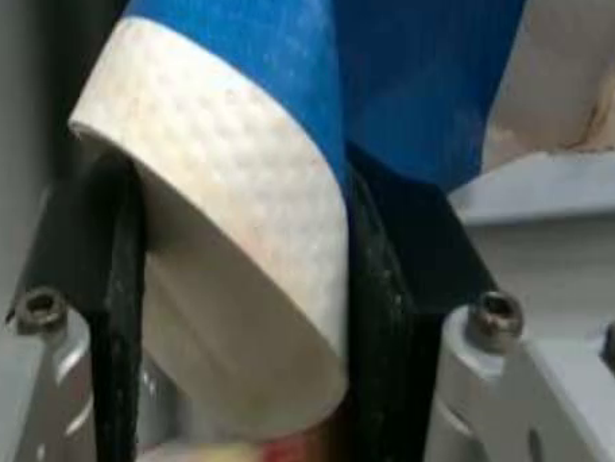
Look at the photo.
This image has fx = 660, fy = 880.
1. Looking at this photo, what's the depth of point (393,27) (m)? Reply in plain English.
The distance from the camera to point (393,27) is 0.129m.
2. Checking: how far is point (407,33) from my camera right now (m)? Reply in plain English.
Point (407,33) appears at a camera distance of 0.131m.
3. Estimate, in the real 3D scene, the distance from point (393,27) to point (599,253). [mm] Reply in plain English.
A string stretched from point (393,27) to point (599,253) would measure 2938mm.
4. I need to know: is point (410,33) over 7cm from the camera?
yes
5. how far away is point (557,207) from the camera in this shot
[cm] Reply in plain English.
The z-distance from the camera to point (557,207) is 275.3cm.
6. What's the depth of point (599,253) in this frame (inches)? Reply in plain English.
Point (599,253) is at a depth of 112.2in.
